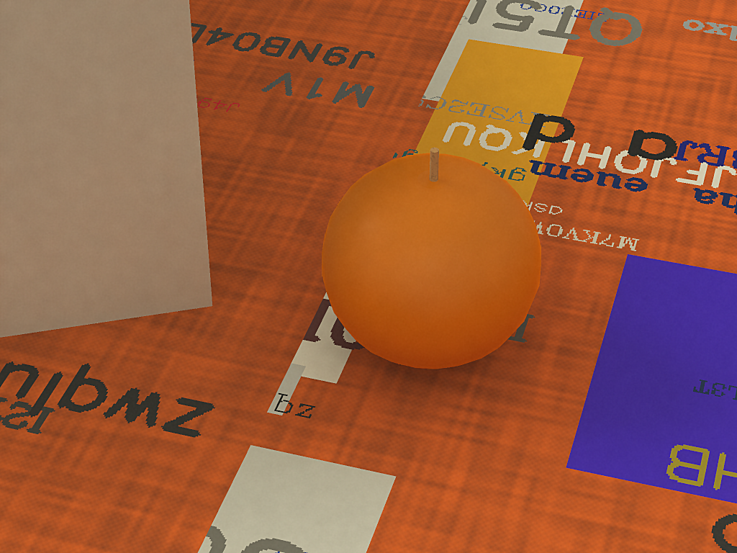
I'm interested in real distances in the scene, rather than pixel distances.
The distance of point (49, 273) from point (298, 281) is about 80 millimetres.
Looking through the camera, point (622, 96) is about 625 millimetres away.
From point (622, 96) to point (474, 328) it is 177 millimetres.
